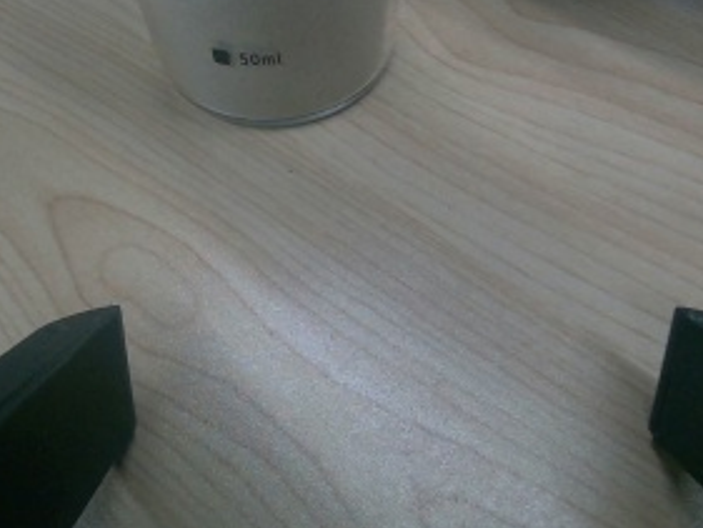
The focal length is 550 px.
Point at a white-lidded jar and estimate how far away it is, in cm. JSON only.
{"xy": [273, 56], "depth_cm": 11.1}
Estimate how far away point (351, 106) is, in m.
0.131
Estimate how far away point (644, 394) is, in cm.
9.7
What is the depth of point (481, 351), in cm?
10.1
